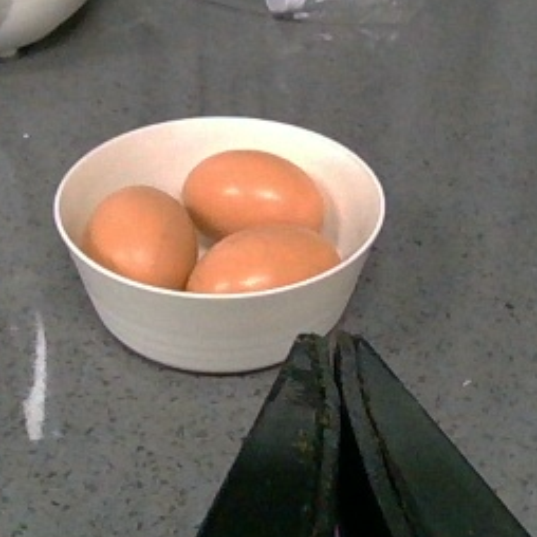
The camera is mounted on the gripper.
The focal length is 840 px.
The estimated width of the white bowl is 4 inches.
